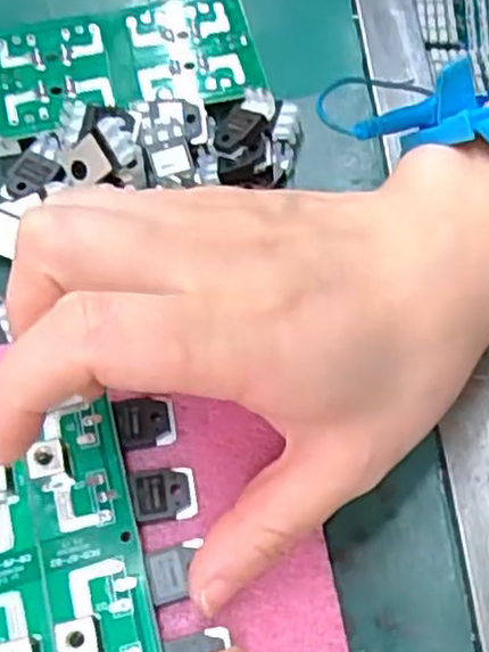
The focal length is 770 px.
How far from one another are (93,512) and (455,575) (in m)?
0.11

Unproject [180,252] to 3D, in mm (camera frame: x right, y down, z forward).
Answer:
(-15, -17, 192)

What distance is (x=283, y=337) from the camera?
18.3 cm

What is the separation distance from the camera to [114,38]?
32.0cm

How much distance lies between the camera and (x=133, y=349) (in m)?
0.18

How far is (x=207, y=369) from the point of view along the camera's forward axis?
181 mm

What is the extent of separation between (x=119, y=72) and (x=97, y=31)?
0.075 feet

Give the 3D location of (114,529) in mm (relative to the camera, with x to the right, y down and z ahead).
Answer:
(-36, 58, 215)

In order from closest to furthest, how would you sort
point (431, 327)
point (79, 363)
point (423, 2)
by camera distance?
point (79, 363)
point (431, 327)
point (423, 2)

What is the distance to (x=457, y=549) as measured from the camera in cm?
22.9

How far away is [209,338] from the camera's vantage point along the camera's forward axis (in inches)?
7.06

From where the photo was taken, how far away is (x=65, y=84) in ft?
1.01

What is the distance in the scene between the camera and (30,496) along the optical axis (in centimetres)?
22.0

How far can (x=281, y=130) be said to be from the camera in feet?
0.98

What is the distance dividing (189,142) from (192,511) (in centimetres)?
14.2

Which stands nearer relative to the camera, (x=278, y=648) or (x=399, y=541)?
(x=278, y=648)

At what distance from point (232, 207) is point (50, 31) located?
15.5cm

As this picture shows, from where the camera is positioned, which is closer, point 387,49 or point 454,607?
point 454,607

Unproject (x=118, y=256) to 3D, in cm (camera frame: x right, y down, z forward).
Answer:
(-2.9, -1.6, 18.8)

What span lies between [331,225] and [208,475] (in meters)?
0.08

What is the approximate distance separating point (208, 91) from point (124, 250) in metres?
0.14

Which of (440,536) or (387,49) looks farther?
(387,49)

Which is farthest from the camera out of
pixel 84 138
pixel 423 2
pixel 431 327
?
pixel 423 2
